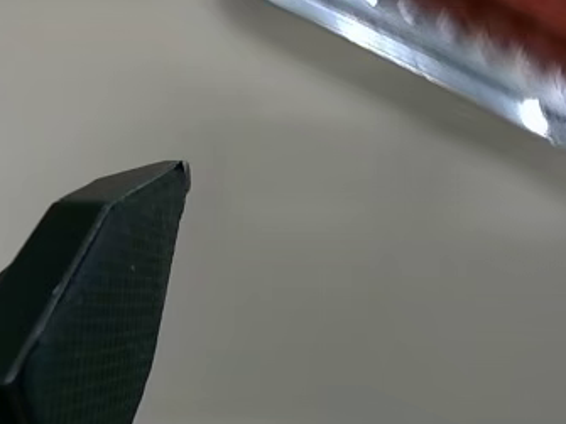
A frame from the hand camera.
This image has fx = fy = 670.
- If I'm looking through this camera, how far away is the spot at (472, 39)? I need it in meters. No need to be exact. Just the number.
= 0.19
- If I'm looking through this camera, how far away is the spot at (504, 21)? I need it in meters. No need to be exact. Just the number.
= 0.20
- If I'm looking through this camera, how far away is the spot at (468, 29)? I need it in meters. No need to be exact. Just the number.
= 0.19
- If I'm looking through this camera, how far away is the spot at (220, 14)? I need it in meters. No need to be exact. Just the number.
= 0.18
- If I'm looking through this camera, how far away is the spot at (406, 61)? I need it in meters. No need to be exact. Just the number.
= 0.18
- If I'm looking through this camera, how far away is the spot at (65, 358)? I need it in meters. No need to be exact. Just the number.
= 0.07
